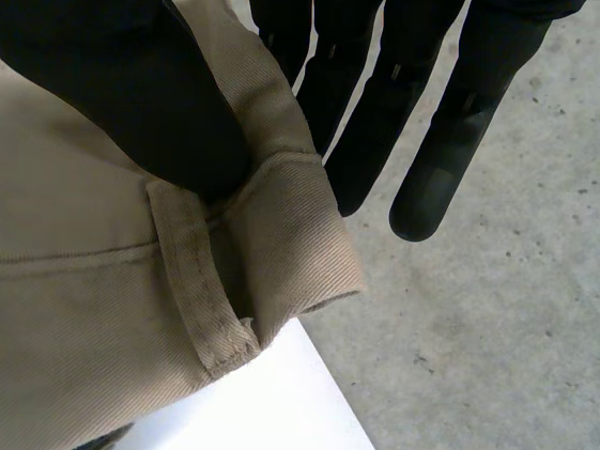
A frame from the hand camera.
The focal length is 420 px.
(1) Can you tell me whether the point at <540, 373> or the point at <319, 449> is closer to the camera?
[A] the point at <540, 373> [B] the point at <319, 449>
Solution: [B]
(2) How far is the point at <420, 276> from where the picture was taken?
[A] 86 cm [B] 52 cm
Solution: [B]
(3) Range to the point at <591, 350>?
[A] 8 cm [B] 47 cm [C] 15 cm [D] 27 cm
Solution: [B]
